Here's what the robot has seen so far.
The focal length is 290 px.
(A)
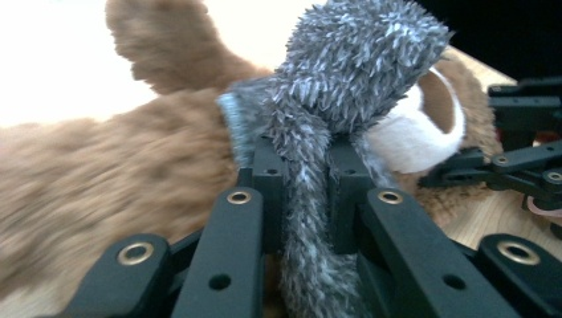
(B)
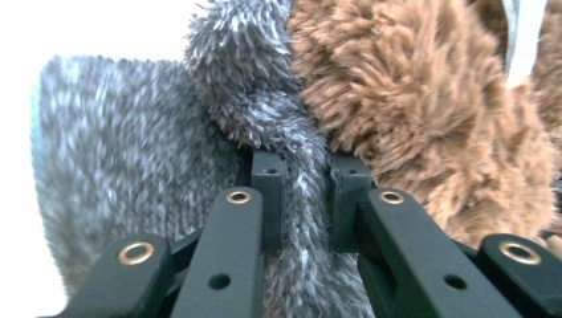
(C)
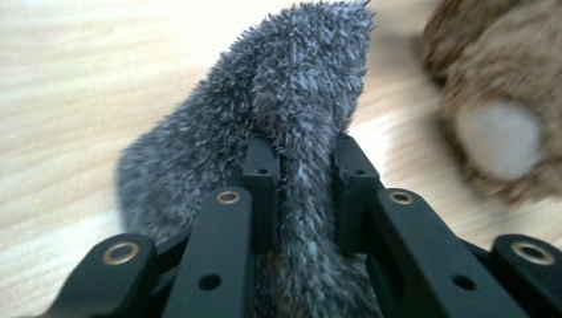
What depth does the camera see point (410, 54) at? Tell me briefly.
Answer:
Approximately 9.7 inches.
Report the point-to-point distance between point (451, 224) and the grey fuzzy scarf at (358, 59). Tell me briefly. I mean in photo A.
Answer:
Straight line: 7.1 inches.
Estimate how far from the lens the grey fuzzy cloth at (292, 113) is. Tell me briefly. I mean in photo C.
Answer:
Maybe 3.8 inches.
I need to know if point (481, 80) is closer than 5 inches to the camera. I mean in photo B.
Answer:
Yes
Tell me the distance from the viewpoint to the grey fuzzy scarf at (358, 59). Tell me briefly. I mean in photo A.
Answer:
3.6 inches, roughly.
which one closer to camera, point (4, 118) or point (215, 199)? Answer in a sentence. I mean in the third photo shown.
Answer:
Point (215, 199) is nearer the lens.
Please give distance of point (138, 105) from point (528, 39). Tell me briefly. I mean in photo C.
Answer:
Around 8.9 inches.
